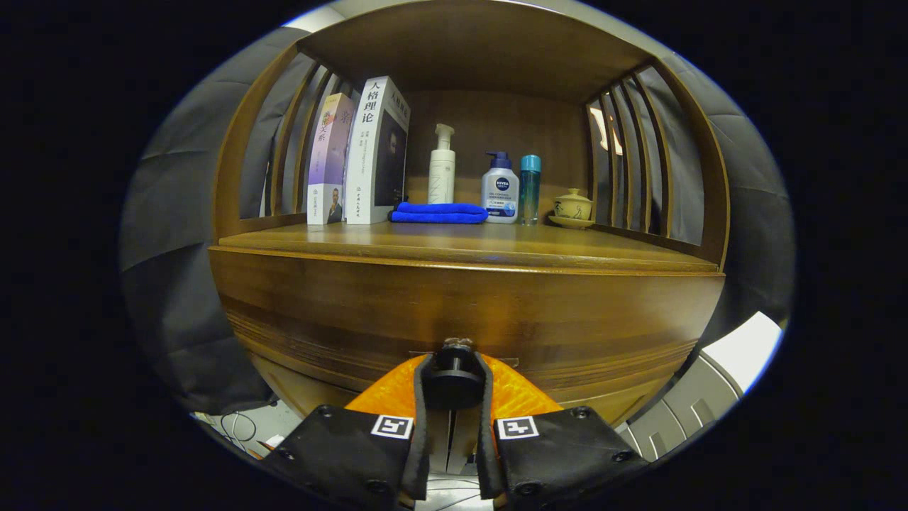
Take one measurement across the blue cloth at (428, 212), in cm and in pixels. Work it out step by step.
Physical size ≈ 13.5 cm
Edge pixels: (391, 212), (487, 214)
Size in pixels = √((487 - 391)² + (214 - 212)²) = 96 px
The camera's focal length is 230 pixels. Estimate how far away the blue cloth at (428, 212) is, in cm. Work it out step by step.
Distance = focal length · physical size / size in pixels = 230 · 13.5 / 96 = 32.3 cm
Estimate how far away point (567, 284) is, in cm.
12.5
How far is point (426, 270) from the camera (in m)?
0.127
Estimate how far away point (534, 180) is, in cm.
35.7
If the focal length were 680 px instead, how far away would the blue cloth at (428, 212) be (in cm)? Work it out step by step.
Distance = focal length · physical size / size in pixels = 680 · 13.5 / 96 = 95.6 cm
